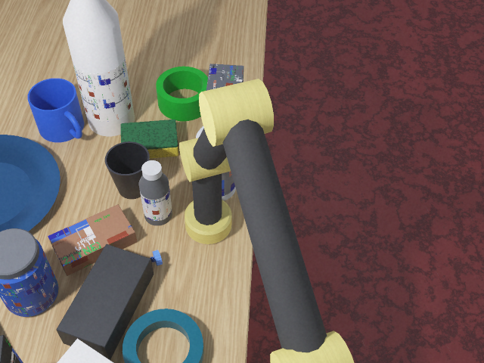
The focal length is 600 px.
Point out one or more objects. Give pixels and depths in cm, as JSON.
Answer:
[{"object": "box", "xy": [91, 238], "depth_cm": 94.9}, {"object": "sponge", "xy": [153, 137], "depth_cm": 108.3}]

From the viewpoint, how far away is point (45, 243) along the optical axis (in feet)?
3.208

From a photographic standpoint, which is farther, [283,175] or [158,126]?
[283,175]

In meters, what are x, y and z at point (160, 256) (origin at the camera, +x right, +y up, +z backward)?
(-0.127, -0.118, -0.943)

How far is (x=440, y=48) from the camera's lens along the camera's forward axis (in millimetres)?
2397

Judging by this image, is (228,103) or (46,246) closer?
(228,103)

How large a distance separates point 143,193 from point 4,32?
612 mm

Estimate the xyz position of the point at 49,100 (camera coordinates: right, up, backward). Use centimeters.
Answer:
(-36.1, 15.3, -113.0)

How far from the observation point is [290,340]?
557 mm

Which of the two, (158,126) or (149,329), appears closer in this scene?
(149,329)

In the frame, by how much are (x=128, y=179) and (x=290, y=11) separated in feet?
5.700

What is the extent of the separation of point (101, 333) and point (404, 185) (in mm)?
1361

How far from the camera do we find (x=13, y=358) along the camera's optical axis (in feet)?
2.438

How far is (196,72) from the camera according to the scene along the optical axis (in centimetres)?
116.8

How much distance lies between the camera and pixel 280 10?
2.519 metres

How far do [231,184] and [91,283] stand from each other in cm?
28.3

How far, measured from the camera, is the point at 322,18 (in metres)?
2.496

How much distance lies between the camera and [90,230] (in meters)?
0.959
